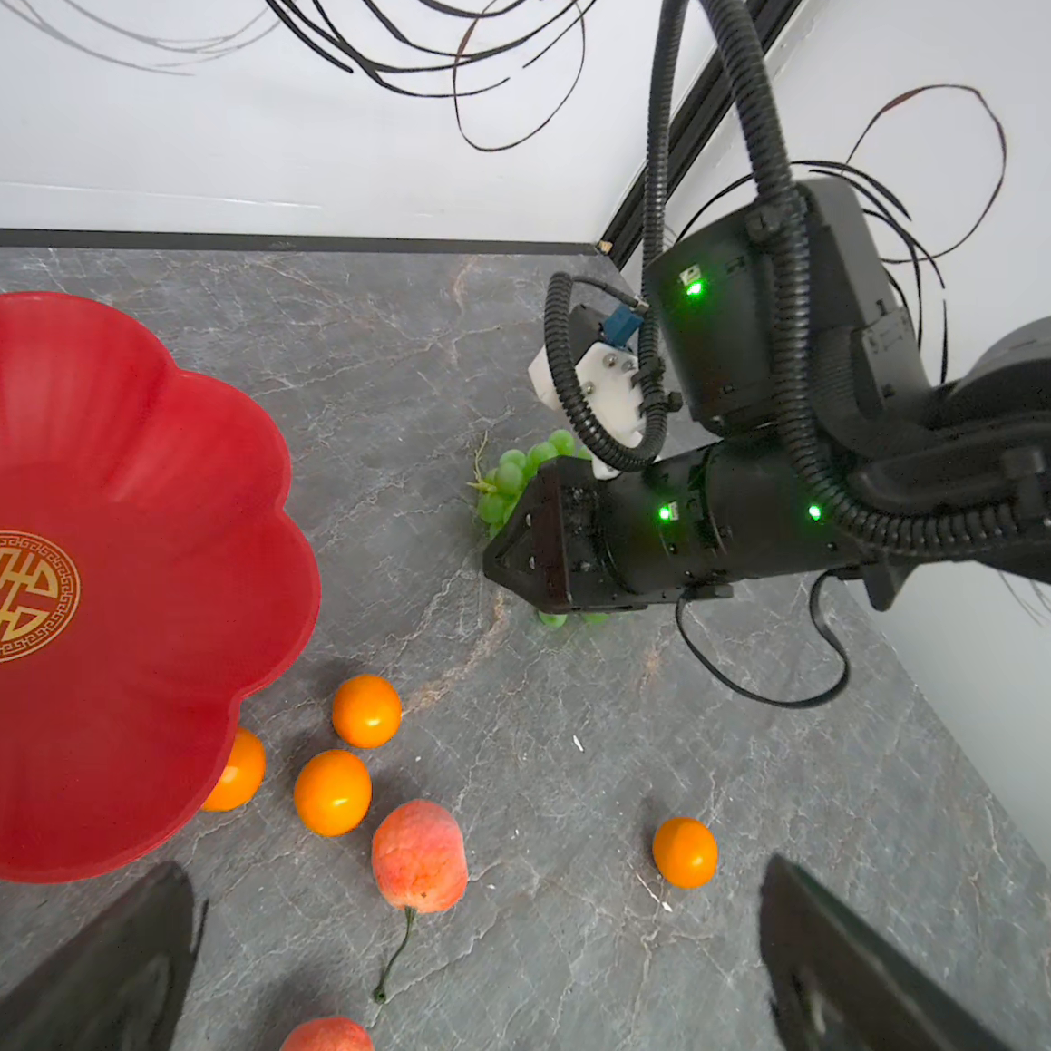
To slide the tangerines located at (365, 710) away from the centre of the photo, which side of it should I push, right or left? right
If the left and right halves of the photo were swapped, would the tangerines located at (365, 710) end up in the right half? yes
